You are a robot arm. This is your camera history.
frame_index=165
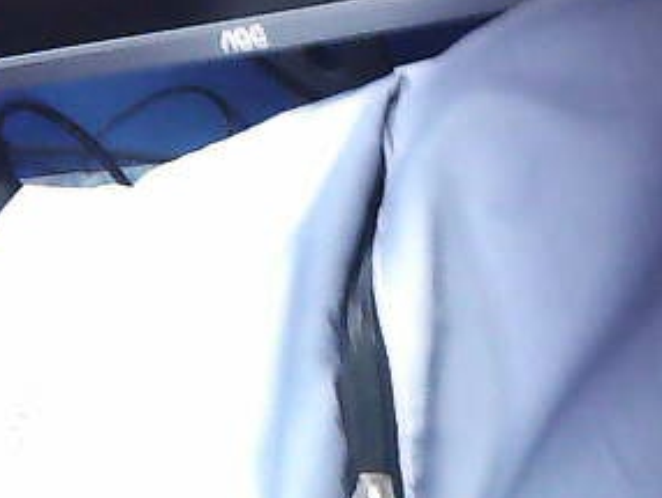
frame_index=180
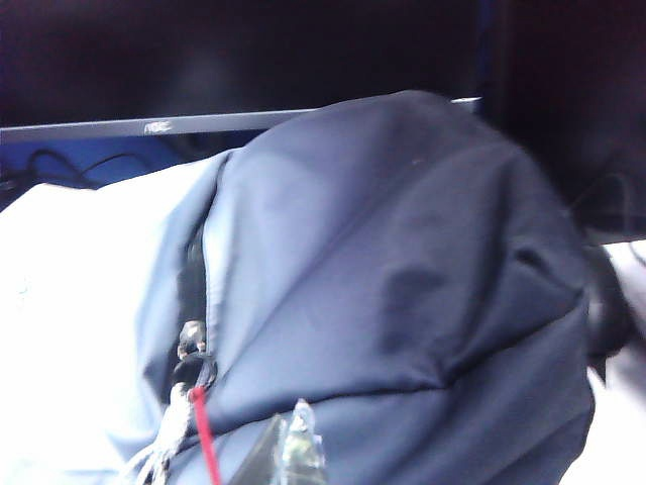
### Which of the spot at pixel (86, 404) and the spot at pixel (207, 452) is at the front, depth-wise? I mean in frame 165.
the spot at pixel (207, 452)

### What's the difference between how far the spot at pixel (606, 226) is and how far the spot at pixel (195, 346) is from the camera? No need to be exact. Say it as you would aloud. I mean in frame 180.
twenty-two centimetres

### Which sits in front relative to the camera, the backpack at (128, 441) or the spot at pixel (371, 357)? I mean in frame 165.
the spot at pixel (371, 357)

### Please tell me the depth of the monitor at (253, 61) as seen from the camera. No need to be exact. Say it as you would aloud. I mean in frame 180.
forty-two centimetres

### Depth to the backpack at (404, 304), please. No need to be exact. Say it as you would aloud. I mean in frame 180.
twenty centimetres

